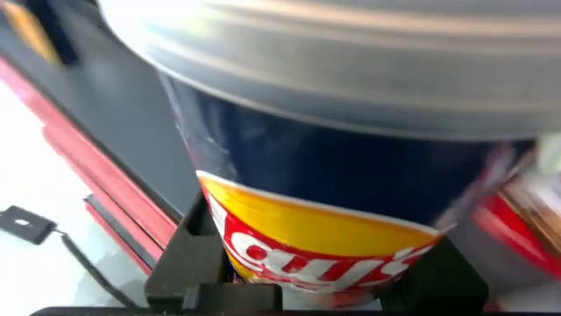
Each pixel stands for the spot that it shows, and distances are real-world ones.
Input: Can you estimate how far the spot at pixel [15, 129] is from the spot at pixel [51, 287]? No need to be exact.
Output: 89 centimeters.
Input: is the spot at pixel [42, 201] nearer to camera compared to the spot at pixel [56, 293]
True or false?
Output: False.
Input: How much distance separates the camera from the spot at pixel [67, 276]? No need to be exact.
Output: 108 centimeters.
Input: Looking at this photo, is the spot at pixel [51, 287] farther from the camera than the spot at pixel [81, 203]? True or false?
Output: False.
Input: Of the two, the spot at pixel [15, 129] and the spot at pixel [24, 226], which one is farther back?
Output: The spot at pixel [15, 129].
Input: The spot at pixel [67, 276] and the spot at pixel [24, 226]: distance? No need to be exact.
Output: 31 centimeters.
